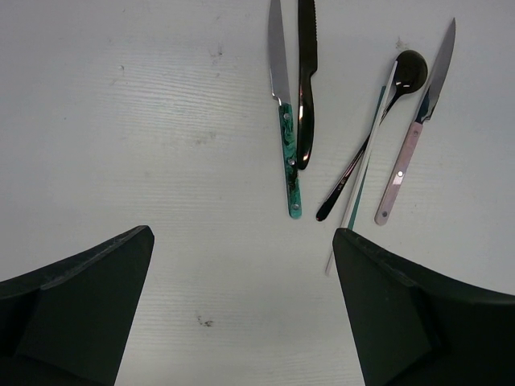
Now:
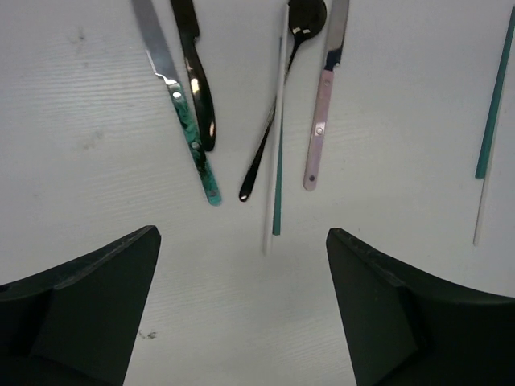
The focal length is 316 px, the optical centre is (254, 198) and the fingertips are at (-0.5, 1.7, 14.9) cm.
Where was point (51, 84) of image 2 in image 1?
[186, 85]
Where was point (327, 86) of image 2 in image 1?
[415, 136]
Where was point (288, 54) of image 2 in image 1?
[388, 101]
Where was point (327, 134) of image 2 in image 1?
[406, 178]
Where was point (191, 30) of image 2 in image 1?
[310, 65]
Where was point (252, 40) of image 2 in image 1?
[359, 84]
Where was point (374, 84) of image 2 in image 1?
[457, 142]
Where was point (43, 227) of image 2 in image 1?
[146, 202]
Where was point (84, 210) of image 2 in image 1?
[182, 195]
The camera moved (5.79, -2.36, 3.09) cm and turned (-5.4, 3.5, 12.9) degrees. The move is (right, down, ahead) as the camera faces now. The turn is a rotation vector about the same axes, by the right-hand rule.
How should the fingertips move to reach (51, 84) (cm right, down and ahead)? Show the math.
In image 1: (186, 85)
Lens distortion: small
With the camera's turn undone = (186, 85) rotated by (5.4, -3.5, -12.9) degrees = (134, 70)
Disparity in x = 134 - 51 = 83 px
Pixels from centre = 134 - 254 = -120 px
Depth = (focal length × move right - pixels from centre × move ahead) / disparity = (316 × 5.79 - (-120) × 3.09) / 83 = (1829.64 - (-370.8)) / 83 = 2200.44 / 83 = 26.5 cm
Right of the camera ≈ -17.3 cm
Down from the camera ≈ -9.7 cm
From the fingertips = (right, down, depth) - fingertips = (-17.3, -9.7, 26.5) - (-0.5, 1.7, 14.9) = (-16.8, -11.4, 11.6) cm
If I closed now, would that point be between the fingertips? no
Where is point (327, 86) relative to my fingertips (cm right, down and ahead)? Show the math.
In image 1: (415, 136)
Lens distortion: small
With the camera's turn undone = (415, 136) rotated by (5.4, -3.5, -12.9) degrees = (375, 74)
Disparity in x = 375 - 327 = 48 px
Pixels from centre = 375 - 254 = 121 px
Depth = (focal length × move right - pixels from centre × move ahead) / disparity = (316 × 5.79 - 121 × 3.09) / 48 = (1829.64 - 373.89) / 48 = 1455.75 / 48 = 30.3 cm
Right of the camera = (x - centre x) × depth / focal length = (327 - 254) × 30.3 / 316 = 7.0 cm
Down from the camera = (y - centre y) × depth / focal length = (86 - 198) × 30.3 / 316 = -10.7 cm
From the fingertips = (right, down, depth) - fingertips = (7.0, -10.7, 30.3) - (-0.5, 1.7, 14.9) = (7.5, -12.4, 15.4) cm
If I closed now, would that point be between the fingertips? no
